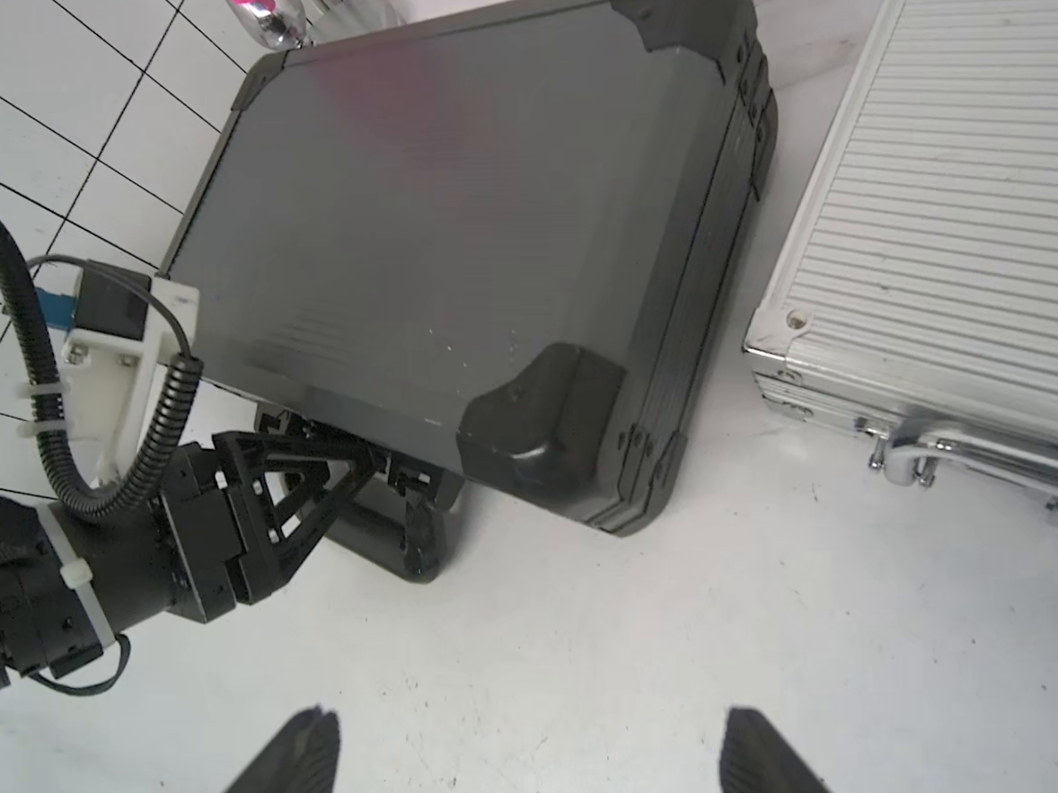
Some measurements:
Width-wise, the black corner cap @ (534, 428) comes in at 5.1cm.
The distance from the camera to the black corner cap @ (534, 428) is 20.6cm.
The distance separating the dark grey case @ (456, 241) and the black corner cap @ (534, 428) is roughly 9.6cm.
